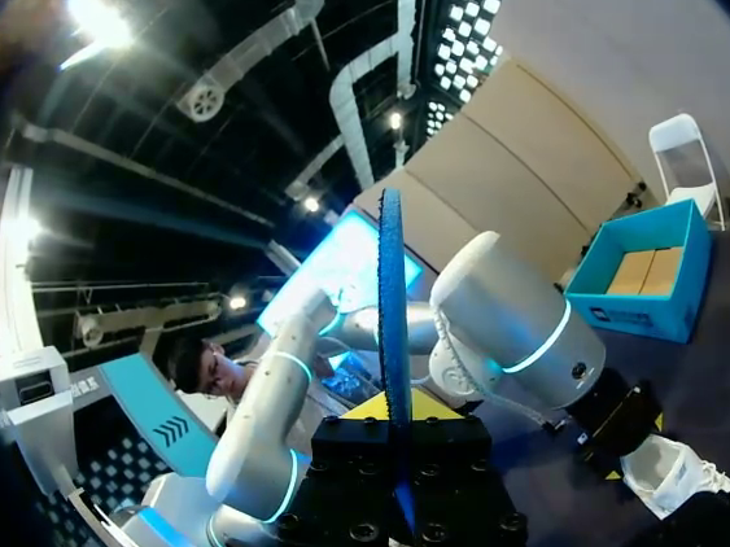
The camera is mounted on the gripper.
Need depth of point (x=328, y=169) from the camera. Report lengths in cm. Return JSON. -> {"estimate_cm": 636.6}
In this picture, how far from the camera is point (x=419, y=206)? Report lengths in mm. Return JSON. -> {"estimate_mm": 2108}
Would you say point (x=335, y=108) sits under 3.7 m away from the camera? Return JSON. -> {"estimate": false}
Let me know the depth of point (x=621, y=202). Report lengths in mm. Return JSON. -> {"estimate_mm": 1689}
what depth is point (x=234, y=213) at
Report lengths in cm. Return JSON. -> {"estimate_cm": 528.0}
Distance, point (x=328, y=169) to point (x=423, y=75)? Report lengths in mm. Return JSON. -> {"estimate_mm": 3214}
